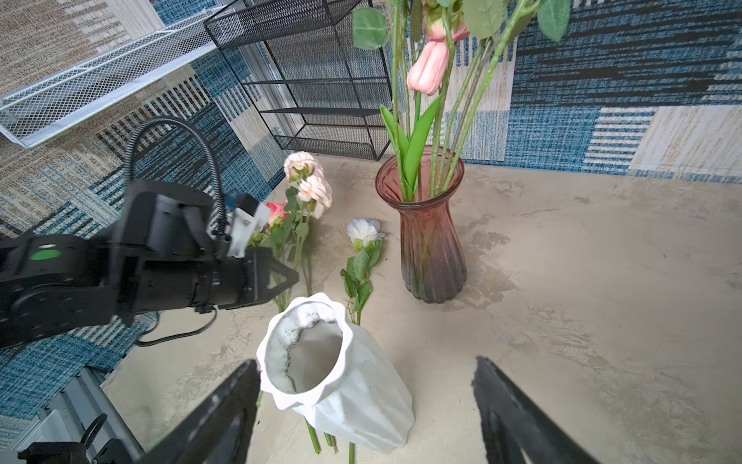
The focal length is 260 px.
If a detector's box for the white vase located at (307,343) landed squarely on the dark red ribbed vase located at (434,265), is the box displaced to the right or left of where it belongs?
Right.
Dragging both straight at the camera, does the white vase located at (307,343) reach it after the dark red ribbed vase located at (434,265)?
No.
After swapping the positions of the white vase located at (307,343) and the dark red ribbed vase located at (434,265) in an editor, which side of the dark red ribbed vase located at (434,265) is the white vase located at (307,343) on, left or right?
Right.
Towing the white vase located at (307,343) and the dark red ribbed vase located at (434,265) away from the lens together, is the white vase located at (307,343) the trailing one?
Yes.
